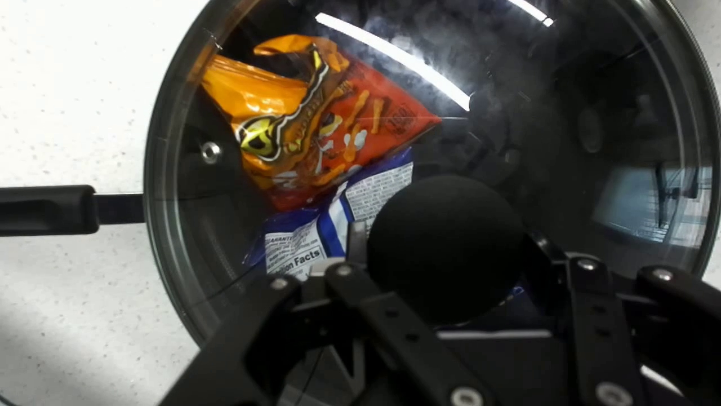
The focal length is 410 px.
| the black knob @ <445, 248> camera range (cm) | 14.8 |
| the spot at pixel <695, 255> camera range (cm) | 20.8 |
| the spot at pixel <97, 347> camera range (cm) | 30.9 |
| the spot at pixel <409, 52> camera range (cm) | 24.6 |
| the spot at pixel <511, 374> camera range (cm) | 8.3 |
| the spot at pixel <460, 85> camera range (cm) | 25.3 |
